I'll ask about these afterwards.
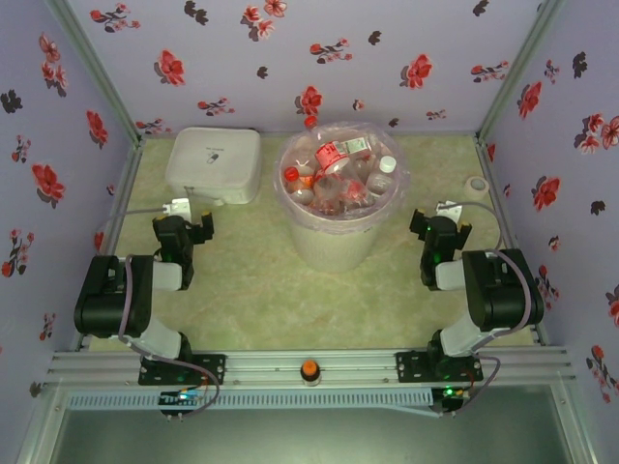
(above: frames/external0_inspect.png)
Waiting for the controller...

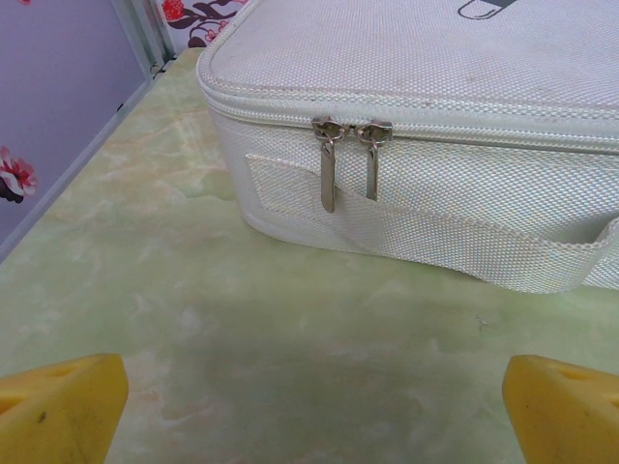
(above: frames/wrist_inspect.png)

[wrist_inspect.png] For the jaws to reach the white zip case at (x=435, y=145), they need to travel 0.042 m to the right, 0.034 m up and 0.063 m forward.
